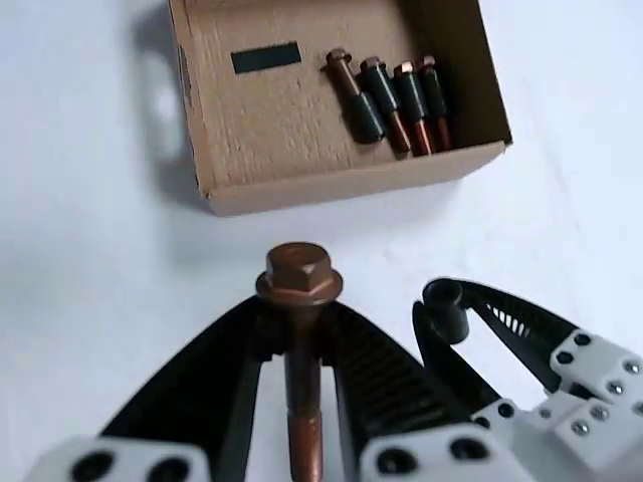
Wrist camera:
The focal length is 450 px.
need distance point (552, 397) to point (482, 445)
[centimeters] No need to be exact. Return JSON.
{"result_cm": 10}
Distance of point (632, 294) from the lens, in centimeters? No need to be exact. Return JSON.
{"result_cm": 33}
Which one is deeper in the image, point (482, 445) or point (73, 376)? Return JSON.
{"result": "point (73, 376)"}
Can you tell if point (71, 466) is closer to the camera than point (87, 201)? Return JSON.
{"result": true}
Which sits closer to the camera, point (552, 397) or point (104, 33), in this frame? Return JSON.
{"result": "point (552, 397)"}
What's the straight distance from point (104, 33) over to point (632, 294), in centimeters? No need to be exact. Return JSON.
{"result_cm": 43}
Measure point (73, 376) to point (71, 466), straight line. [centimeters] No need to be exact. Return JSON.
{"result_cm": 26}
